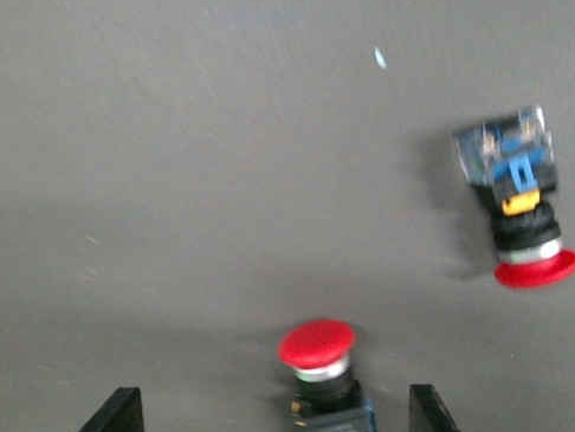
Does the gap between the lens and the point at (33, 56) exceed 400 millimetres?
Nope

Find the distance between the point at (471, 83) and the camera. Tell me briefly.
It's roughly 223 millimetres from the lens.

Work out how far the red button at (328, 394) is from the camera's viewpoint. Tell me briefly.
227 millimetres from the camera.

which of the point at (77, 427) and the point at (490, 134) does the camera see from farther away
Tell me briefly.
Farther: the point at (77, 427)

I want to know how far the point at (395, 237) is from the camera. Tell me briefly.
It's about 235 millimetres away.

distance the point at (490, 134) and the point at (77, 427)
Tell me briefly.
The distance is about 271 millimetres.

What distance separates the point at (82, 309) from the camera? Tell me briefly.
Depth: 252 millimetres.

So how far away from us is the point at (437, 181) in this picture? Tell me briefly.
Around 230 millimetres.

